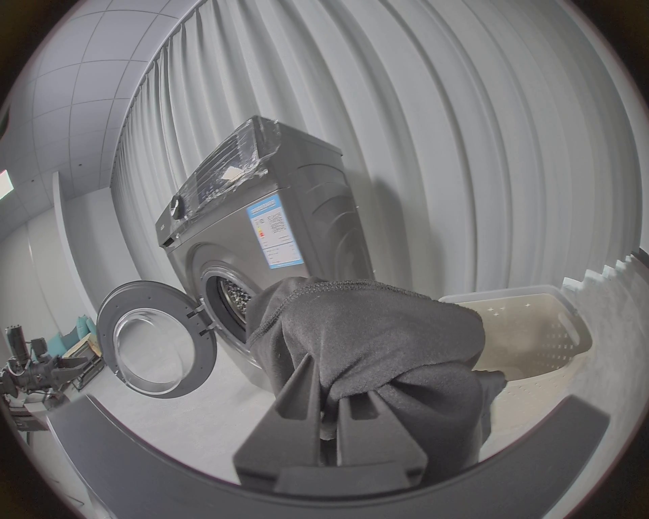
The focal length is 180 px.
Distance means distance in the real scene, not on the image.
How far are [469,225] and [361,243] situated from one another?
0.465 metres

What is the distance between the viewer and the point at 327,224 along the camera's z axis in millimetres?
343

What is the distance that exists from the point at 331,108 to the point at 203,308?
91.2cm

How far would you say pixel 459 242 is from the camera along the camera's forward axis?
624 millimetres

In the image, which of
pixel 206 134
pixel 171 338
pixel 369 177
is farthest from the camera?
pixel 206 134

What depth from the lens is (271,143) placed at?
0.730ft

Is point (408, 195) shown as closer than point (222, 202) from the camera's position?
No

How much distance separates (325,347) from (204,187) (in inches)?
13.91

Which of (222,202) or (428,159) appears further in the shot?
(428,159)

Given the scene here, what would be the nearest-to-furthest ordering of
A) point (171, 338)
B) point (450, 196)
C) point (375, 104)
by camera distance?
1. point (171, 338)
2. point (375, 104)
3. point (450, 196)

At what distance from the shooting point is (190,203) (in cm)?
31.4

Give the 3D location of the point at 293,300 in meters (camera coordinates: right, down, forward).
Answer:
(-0.018, 0.024, 0.100)

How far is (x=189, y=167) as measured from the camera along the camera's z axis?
3.093 feet

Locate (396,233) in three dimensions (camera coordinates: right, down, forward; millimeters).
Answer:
(306, -108, 715)

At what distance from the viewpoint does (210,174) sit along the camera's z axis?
264 millimetres

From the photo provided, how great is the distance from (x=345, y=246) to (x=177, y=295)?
1.819ft

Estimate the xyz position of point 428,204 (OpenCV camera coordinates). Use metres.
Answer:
(0.449, -0.234, 0.677)

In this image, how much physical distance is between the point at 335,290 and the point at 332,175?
1.310 ft

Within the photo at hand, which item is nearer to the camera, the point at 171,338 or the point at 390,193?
the point at 171,338

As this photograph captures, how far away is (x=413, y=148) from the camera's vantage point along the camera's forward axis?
59.9 cm

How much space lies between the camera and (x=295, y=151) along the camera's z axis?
11.05 inches

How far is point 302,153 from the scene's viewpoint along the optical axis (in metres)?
0.299

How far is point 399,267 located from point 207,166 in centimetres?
79.0
